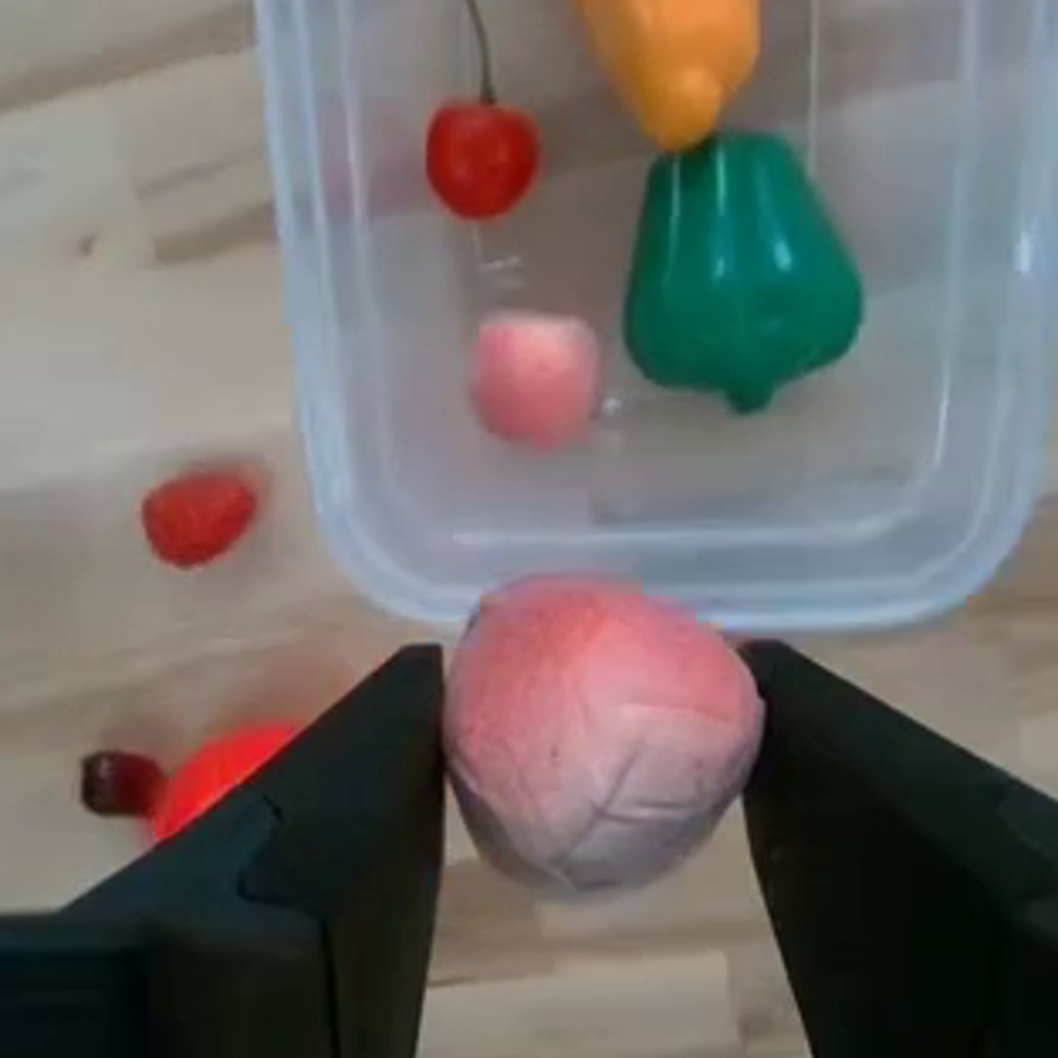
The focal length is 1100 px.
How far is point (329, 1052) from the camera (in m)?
0.061
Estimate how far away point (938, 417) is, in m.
0.264
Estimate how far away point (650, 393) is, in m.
0.268
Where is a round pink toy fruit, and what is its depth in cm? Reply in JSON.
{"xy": [603, 714], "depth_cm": 9.0}
